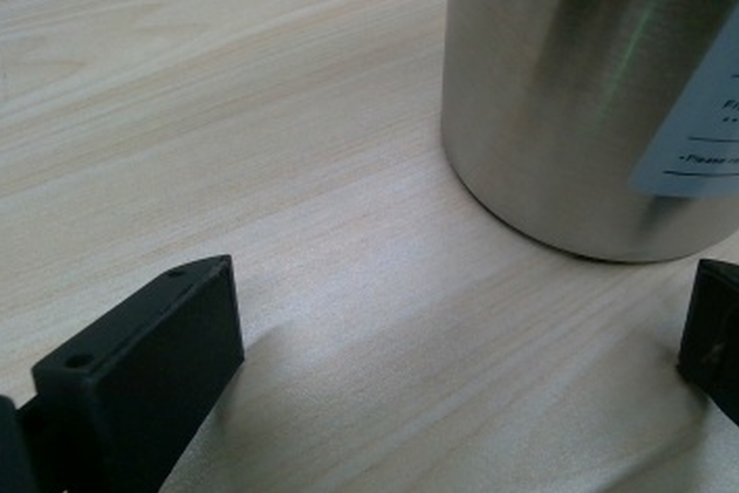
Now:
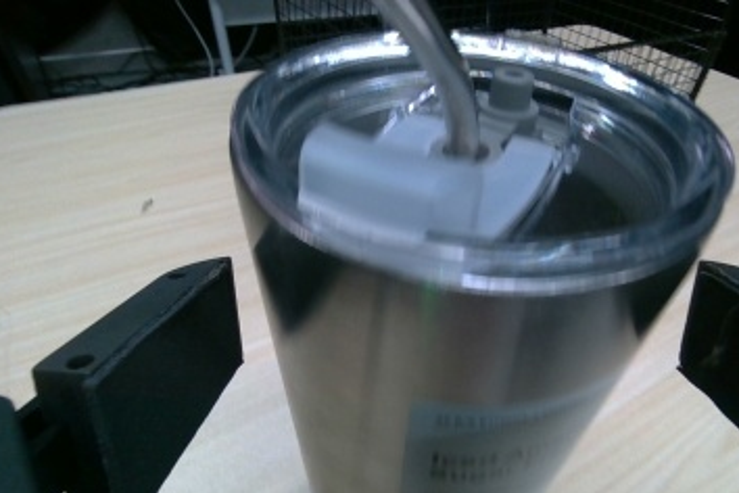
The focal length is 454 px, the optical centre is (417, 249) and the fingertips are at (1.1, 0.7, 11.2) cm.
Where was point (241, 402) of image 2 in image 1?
[313, 64]
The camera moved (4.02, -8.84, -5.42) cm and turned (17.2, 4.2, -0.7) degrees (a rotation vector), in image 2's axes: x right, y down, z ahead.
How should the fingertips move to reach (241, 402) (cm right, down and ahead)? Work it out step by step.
Match in image 1: (313, 64)
Lens distortion: small
With the camera's turn undone = (313, 64) rotated by (-17.2, -4.2, 0.7) degrees = (287, 206)
Disparity in y = 206 - 402 = -196 px
Pixels from centre = 206 - 249 = -43 px
Depth = (focal length * move down - pixels from centre * move ahead) / disparity = (454 * (-8.84) - (-43) * (-5.42)) / (-196) = (-4013.36 - 233.06) / (-196) = -4246.42 / (-196) = 21.7 cm
Right of the camera = (x - centre x) * depth / focal length = (241 - 417) * 21.7 / 454 = -8.4 cm
Down from the camera = (y - centre y) * depth / focal length = (402 - 249) * 21.7 / 454 = 7.3 cm
From the fingertips = (right, down, depth) - fingertips = (-8.4, 7.3, 21.7) - (1.1, 0.7, 11.2) = (-9.5, 6.6, 10.5) cm
Between the fingers? no
